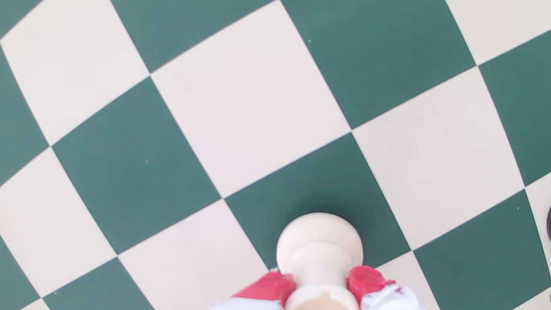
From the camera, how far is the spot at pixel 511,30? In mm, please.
114 millimeters
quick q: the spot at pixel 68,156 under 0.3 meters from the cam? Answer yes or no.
Yes
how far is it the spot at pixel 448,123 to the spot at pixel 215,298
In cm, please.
8.0 centimeters
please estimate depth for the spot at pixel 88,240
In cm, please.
13.4 centimeters
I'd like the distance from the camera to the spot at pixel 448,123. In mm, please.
121 millimeters
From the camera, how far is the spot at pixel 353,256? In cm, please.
11.5 centimeters
